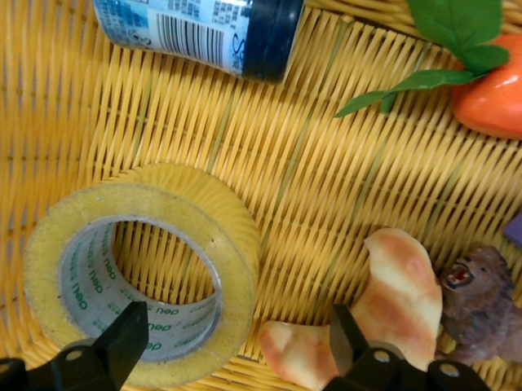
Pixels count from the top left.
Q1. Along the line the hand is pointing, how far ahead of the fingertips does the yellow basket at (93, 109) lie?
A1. about 2.6 cm

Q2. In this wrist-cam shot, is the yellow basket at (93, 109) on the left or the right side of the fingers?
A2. left

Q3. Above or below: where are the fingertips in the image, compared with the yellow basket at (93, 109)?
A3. below

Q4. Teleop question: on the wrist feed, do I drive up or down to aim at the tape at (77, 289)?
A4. up

